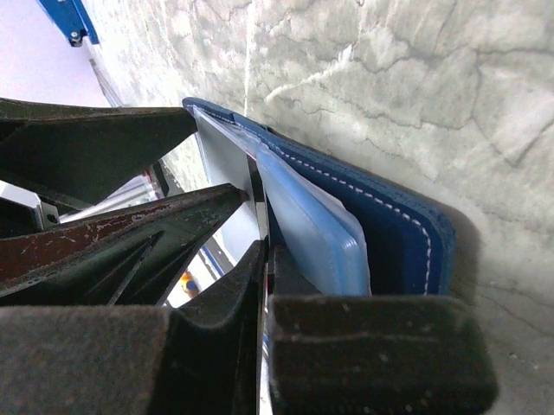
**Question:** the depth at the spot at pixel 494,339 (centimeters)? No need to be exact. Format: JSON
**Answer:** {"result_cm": 7}

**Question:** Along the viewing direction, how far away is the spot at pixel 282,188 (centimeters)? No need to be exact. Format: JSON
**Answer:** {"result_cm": 11}

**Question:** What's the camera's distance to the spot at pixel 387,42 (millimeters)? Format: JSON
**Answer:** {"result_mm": 61}

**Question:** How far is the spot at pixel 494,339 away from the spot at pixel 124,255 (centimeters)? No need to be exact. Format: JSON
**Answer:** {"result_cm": 12}

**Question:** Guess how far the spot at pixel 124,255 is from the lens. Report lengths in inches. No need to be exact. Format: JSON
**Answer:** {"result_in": 5}

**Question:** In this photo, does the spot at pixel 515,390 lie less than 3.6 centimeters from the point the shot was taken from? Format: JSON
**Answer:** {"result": false}

